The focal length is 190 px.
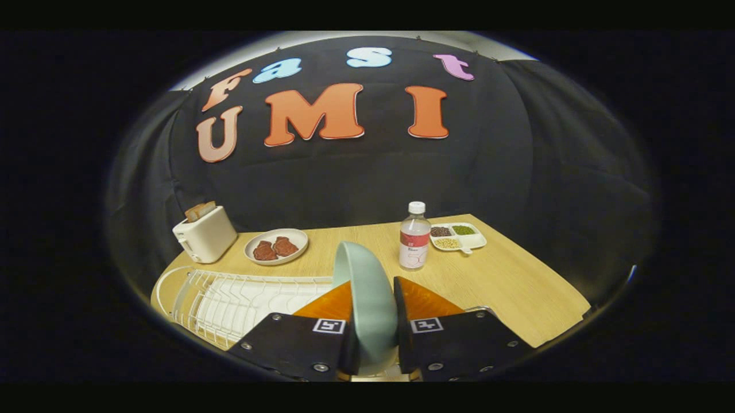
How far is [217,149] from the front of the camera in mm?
519

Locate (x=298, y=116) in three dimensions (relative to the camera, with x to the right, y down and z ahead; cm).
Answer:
(-24.5, -37.5, 51.6)

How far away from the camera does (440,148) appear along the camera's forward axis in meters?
0.60

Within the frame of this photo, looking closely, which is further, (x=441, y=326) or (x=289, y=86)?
(x=289, y=86)

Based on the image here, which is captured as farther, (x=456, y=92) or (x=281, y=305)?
(x=456, y=92)

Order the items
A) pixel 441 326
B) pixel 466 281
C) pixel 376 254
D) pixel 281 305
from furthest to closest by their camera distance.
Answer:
pixel 376 254 > pixel 466 281 > pixel 281 305 > pixel 441 326

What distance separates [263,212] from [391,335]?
722 mm

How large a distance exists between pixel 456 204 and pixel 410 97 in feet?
1.63

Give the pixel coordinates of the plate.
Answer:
(367,292)

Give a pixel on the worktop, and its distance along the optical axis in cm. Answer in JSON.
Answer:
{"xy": [505, 280], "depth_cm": 30.3}

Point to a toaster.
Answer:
[204, 232]

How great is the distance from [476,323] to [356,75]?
72.7 cm

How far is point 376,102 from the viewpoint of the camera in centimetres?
51.8

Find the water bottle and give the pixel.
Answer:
[414, 237]

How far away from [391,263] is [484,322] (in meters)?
0.36

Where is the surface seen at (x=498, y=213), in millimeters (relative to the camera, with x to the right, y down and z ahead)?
(572, -3, 710)

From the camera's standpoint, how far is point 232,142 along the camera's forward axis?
518 millimetres

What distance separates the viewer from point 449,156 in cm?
61.4

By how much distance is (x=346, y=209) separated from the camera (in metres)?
0.67

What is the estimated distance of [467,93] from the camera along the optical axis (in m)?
0.50

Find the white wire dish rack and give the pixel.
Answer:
(229, 304)

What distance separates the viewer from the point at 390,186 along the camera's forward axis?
2.132ft
